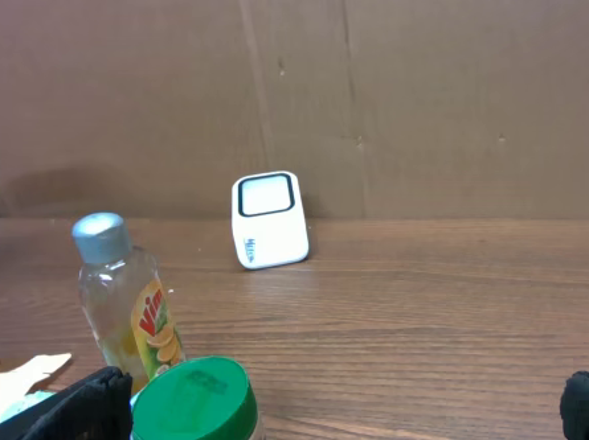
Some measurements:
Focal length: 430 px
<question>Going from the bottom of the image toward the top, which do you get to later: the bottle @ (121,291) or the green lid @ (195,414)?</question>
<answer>The bottle</answer>
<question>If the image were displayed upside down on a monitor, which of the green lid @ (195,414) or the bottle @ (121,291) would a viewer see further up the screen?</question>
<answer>The green lid</answer>
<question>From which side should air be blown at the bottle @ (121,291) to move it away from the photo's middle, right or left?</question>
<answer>Right</answer>
